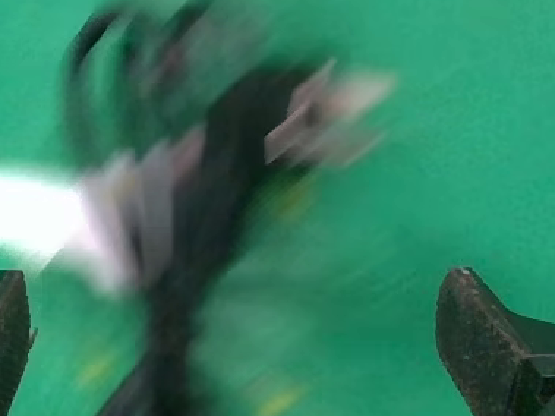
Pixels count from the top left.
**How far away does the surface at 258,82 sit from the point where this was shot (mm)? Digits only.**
214

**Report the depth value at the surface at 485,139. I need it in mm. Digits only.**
208

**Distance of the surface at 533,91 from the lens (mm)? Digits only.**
207

